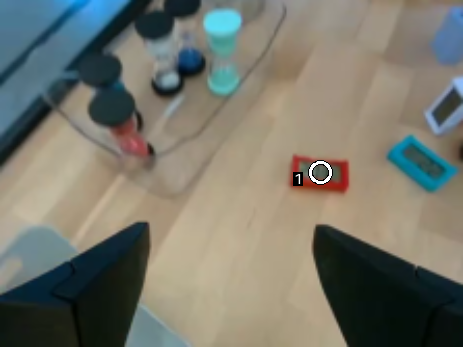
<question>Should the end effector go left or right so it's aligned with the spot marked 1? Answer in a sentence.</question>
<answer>Relative to the gripper, the spot marked 1 is on the right.</answer>
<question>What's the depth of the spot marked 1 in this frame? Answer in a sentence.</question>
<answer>In camera coordinates, the spot marked 1 has a depth of 14.4 inches.</answer>
